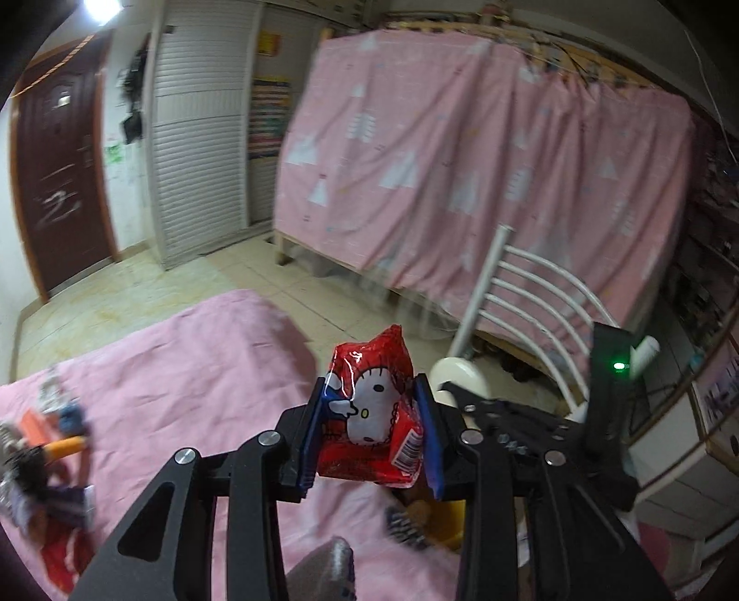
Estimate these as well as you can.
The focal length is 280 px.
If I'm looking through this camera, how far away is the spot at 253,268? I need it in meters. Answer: around 1.798m
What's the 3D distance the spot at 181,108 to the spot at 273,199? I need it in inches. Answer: around 46.6in
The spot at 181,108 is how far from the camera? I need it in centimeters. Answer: around 111.6cm
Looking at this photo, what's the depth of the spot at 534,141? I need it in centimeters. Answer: around 85.2cm
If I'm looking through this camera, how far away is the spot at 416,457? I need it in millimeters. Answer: around 93mm
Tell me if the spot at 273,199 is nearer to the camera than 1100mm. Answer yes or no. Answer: no
